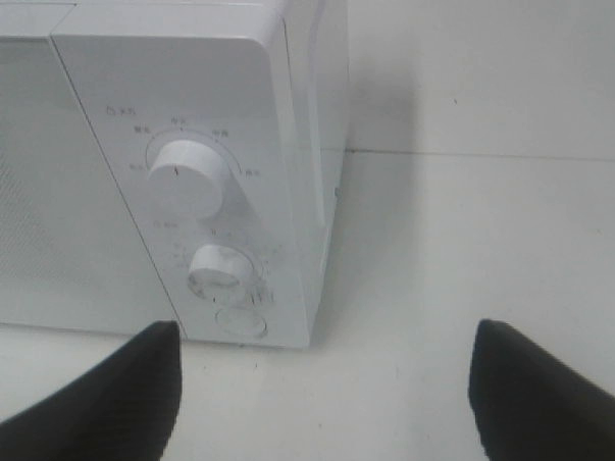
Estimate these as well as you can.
[request] Gripper aimed at the round button near (x=189, y=175), within 2cm?
[reply] No.
[request] Gripper aimed at the white microwave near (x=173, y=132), within 3.2cm?
[reply] No.
[request] depth of the round button near (x=189, y=175)
Reply in plain English.
[reply] Its depth is about 24.0cm.
